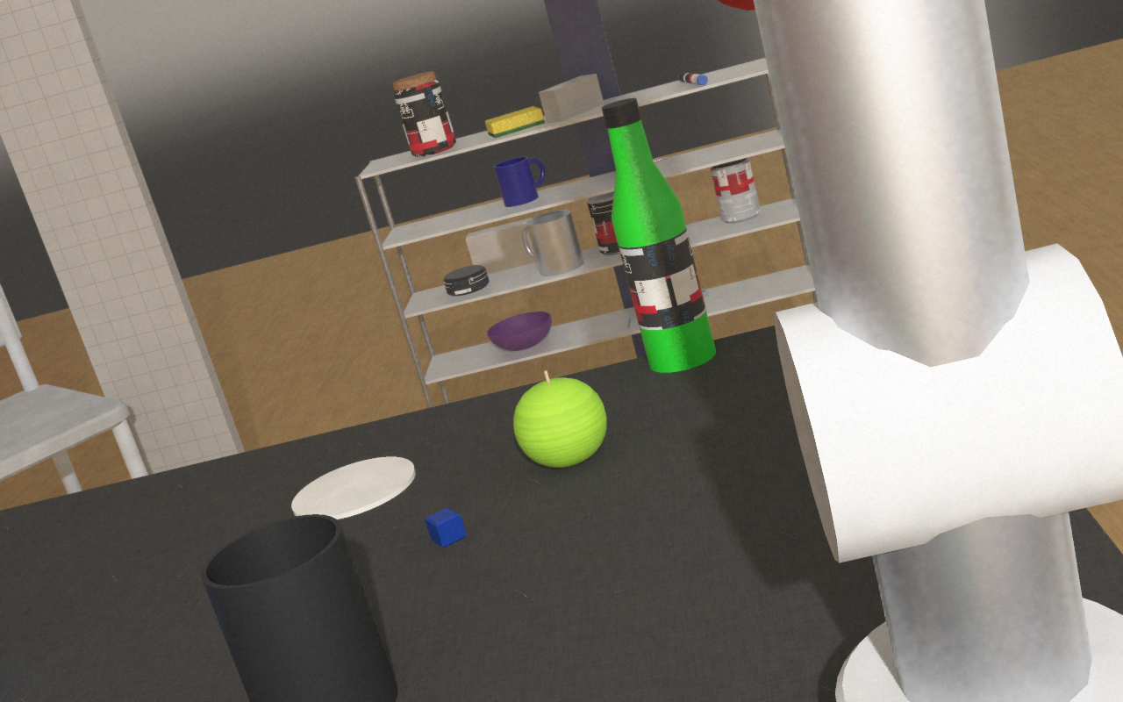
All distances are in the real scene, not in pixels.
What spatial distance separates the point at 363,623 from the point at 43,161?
1.798 metres

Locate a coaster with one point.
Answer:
[354,488]

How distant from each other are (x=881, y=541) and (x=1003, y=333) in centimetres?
9.4

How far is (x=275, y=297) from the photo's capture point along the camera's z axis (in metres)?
4.914

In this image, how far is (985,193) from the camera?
0.485m

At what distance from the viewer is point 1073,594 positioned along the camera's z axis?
1.792ft

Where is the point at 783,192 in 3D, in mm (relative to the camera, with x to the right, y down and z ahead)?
(733, -524, 4395)

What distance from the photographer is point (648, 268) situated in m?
1.116

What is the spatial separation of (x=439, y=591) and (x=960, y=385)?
0.465 m

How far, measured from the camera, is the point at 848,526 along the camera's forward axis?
0.512 metres

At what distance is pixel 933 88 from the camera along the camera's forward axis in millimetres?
467

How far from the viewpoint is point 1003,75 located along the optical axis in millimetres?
5228

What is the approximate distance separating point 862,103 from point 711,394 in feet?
2.017

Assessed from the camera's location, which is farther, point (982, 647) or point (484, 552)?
point (484, 552)

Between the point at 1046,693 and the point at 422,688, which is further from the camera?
the point at 422,688

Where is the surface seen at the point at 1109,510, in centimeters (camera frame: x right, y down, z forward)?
(83.1, 24.1, 201.5)

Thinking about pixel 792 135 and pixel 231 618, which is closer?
pixel 792 135

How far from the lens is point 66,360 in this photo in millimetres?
4857
